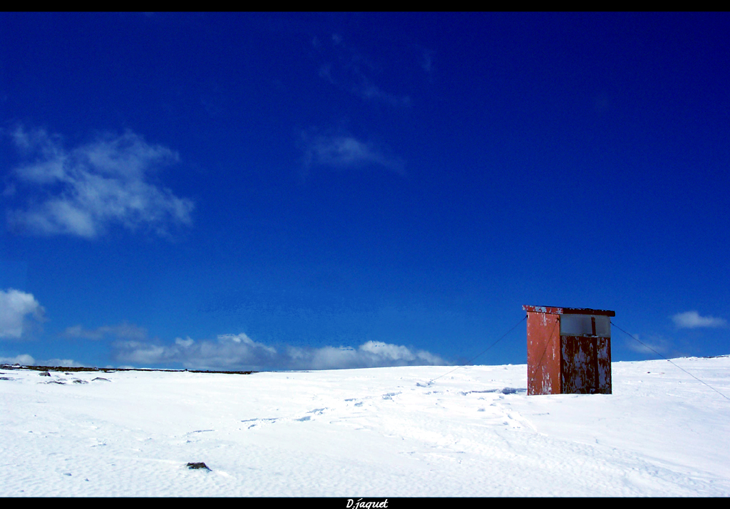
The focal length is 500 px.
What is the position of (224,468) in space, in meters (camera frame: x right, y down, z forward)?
(-1.33, 2.03, 4.71)

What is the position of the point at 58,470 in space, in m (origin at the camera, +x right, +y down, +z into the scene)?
(-2.77, 1.96, 4.51)

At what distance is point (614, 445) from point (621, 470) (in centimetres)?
145

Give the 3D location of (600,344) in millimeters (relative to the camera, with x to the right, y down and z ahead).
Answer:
(5777, 2202, 12203)

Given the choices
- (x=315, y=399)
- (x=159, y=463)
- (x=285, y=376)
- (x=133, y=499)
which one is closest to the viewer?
(x=133, y=499)

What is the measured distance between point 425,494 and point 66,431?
204 inches

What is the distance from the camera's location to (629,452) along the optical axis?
20.1 feet

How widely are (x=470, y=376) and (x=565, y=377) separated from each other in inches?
195

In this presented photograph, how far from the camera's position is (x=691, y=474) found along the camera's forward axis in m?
5.27

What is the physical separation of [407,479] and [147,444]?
10.7 feet

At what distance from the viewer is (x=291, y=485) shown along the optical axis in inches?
166

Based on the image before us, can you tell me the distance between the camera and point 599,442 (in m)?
6.66

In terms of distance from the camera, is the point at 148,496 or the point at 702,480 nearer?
the point at 148,496

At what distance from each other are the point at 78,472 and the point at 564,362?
1022cm

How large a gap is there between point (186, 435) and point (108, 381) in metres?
9.38

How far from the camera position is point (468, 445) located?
20.4 ft

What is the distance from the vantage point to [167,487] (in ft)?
13.3

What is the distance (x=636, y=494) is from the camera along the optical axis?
438 centimetres

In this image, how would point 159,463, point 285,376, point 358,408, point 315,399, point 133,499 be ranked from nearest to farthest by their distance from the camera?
point 133,499 → point 159,463 → point 358,408 → point 315,399 → point 285,376

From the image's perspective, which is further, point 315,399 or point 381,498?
point 315,399

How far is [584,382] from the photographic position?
11.8 meters

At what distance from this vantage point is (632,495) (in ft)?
14.3

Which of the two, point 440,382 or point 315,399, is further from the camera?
point 440,382
